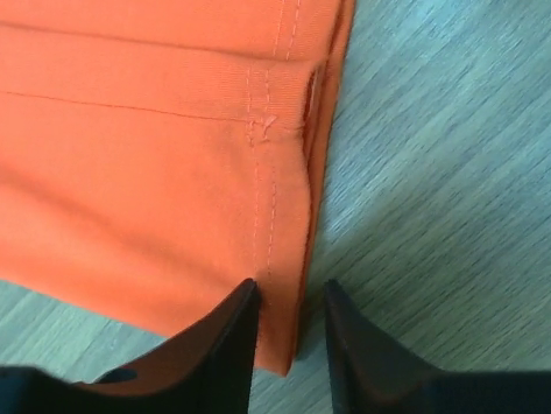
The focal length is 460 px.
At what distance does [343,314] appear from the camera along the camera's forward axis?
0.358ft

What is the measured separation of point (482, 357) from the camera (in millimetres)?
138

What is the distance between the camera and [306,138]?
0.146 m

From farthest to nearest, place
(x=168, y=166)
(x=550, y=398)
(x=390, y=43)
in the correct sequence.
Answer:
(x=168, y=166), (x=390, y=43), (x=550, y=398)

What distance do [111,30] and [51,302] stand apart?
0.365 feet

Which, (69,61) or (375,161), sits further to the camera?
(69,61)

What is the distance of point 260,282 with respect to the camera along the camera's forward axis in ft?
0.518

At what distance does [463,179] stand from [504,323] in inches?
1.85

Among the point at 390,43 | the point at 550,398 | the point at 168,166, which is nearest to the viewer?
the point at 550,398

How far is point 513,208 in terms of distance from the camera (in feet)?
0.424

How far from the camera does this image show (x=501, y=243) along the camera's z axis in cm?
13.2

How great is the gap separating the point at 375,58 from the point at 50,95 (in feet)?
0.396

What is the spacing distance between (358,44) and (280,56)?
0.081 feet

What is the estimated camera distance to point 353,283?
0.149 m

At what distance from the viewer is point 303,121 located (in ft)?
0.476

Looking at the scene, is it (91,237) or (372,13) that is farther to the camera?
(91,237)

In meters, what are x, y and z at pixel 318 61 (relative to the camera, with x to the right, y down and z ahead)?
(0.013, -0.044, 0.142)

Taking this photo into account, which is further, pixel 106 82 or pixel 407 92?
pixel 106 82

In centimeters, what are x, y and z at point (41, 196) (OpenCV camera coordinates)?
(-9.2, -0.4, 18.7)

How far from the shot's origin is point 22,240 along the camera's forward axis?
0.635ft

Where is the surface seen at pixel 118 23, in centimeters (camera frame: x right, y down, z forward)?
(-5.4, -6.3, 16.4)

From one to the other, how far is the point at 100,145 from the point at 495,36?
0.449 ft

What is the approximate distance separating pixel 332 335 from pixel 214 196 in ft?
0.246
